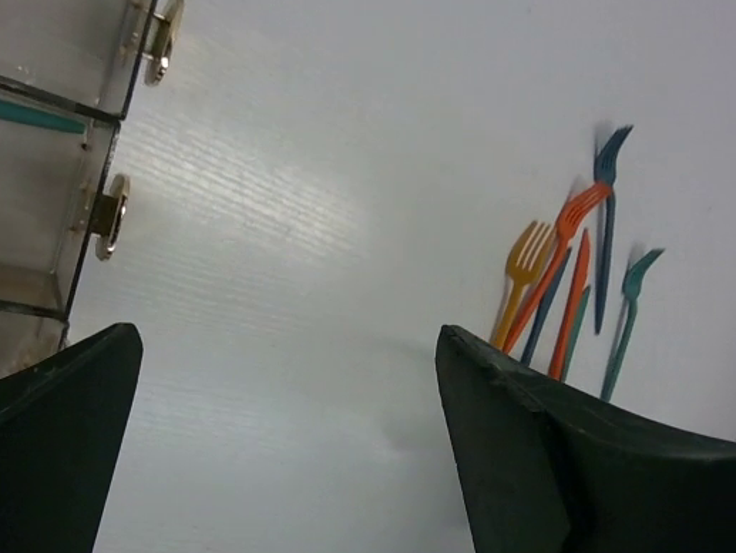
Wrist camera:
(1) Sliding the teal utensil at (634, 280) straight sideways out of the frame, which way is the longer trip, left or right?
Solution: Left
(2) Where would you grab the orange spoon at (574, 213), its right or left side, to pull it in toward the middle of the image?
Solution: Left
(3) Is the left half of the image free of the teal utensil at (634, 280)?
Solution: Yes
